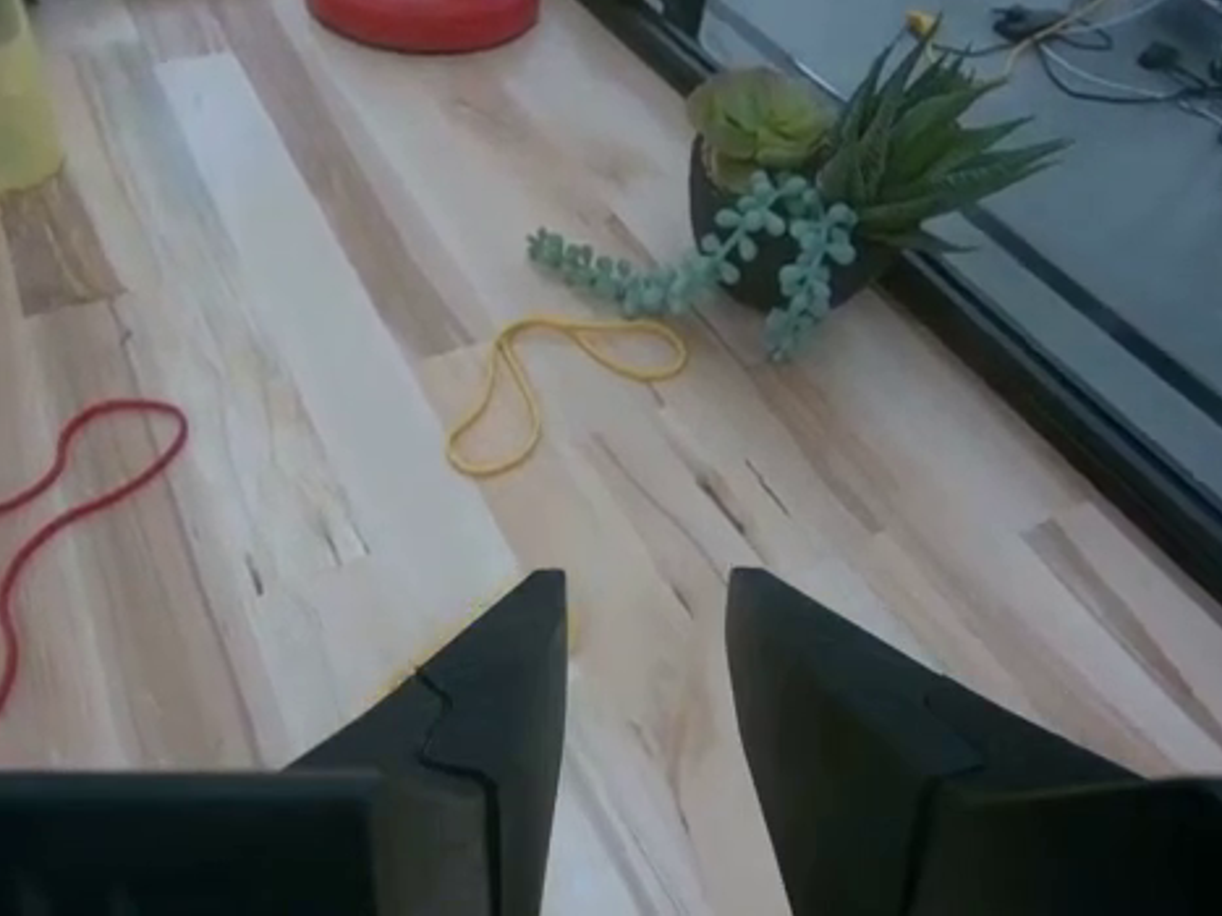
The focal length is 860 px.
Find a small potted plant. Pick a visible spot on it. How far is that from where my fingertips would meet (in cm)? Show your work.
Where the fingertips would meet: at (653, 600), depth ≈ 10.9 cm
Small potted plant: at (822, 179), depth ≈ 32.6 cm
Forward = object depth - fingertip depth = 32.6 - 10.9 = 21.7 cm
Right of the fingertips ≈ 8.6 cm
Down from the fingertips ≈ -12.4 cm
Straight-line distance = sqrt(forward^2 + right^2 + down^2) = sqrt(21.7^2 + 8.6^2 + (-12.4)^2) = 26.4 cm
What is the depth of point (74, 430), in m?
0.31
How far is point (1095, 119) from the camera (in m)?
2.28
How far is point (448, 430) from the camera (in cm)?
32.9
